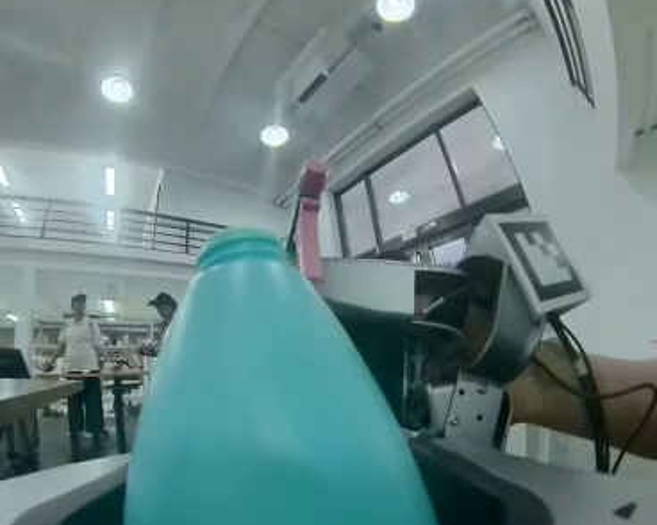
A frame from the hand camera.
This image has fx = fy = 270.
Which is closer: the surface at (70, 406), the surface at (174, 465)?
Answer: the surface at (174, 465)
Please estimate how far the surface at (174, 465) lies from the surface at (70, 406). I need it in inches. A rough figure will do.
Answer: 94 in
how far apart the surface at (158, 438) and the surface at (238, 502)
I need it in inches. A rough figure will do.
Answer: 1 in
